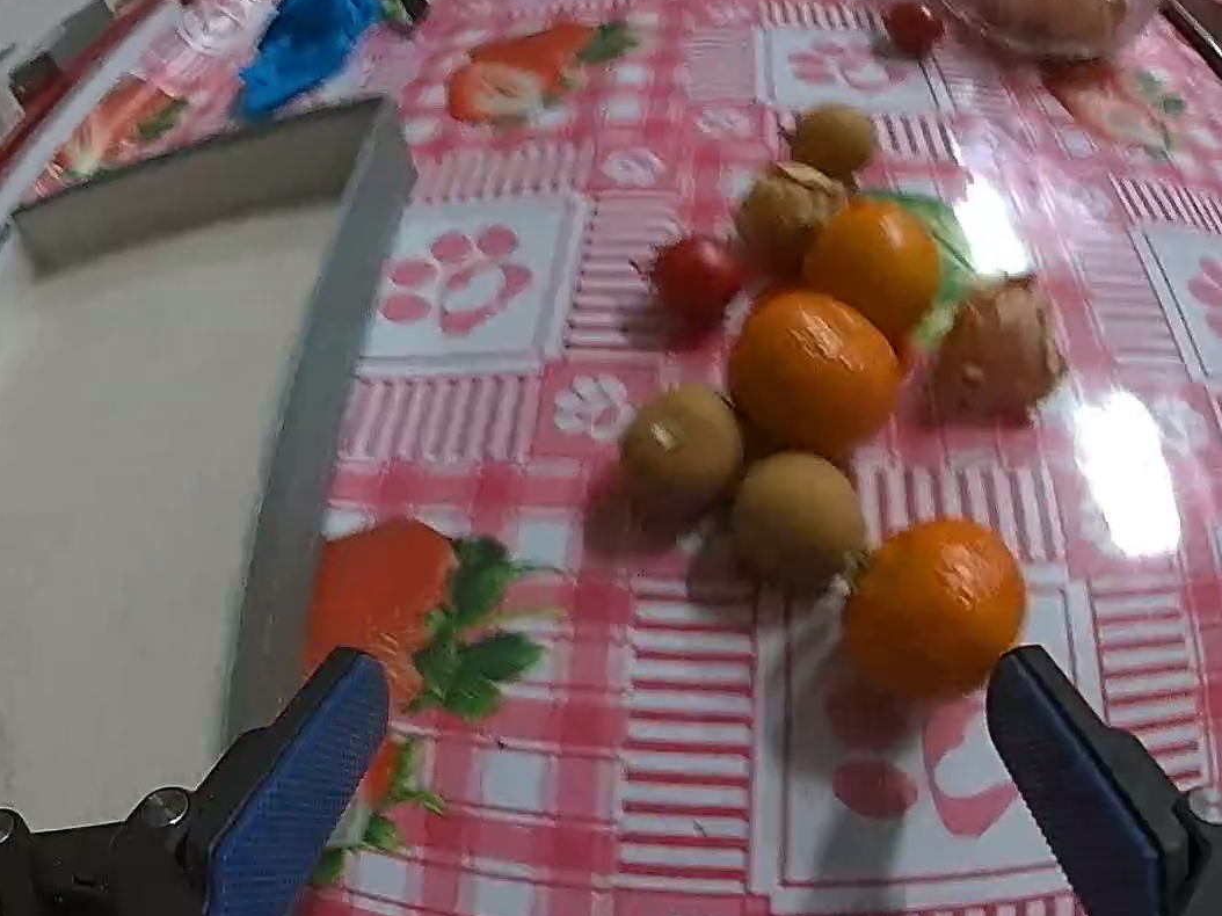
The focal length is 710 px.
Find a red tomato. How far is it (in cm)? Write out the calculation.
Location: (699, 274)
Edge pixels: (670, 311), (722, 241)
Size in the image = sqrt((722 - 670)**2 + (311 - 241)**2) = 87 px
Physical size ~ 2.2 cm
Distance = focal length * physical size / size in the image = 710 * 2.2 / 87 = 18.0 cm
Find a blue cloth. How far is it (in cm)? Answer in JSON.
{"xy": [319, 22], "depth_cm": 28.2}
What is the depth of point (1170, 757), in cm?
12.0
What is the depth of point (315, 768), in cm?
8.3
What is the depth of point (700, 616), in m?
0.146
